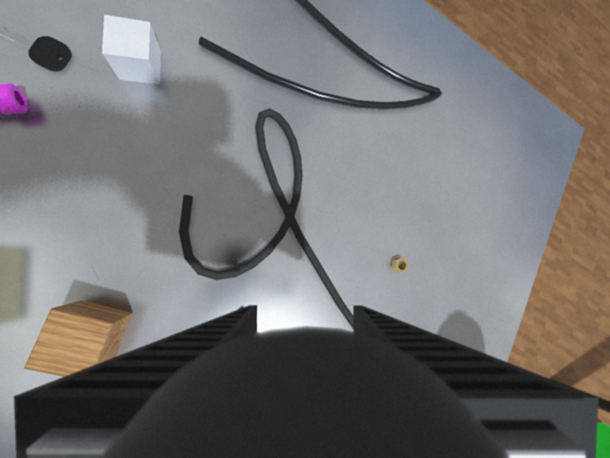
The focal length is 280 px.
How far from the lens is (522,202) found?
29.7 centimetres

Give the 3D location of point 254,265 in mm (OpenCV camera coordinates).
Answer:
(-40, 28, 218)

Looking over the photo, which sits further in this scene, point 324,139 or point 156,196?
point 324,139

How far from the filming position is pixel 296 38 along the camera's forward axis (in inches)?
10.01

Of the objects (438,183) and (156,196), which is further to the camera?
(438,183)

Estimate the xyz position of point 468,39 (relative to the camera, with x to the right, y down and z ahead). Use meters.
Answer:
(0.180, -0.208, 0.303)

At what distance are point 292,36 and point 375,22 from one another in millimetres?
90

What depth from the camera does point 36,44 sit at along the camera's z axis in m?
0.201

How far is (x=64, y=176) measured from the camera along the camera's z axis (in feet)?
0.654

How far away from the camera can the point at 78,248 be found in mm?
197

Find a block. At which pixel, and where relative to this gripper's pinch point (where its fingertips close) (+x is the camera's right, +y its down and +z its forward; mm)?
[77,337], offset (-134, 16, 20)

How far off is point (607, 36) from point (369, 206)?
93.13 inches

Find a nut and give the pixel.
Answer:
[403, 265]

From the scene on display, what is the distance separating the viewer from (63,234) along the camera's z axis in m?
0.195

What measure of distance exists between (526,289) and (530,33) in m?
1.821

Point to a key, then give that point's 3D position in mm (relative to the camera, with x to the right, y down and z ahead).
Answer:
[42, 50], at (-192, -130, 202)

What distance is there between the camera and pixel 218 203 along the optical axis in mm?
223

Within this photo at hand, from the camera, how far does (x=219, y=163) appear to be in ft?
0.742

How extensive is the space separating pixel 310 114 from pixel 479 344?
0.271 meters
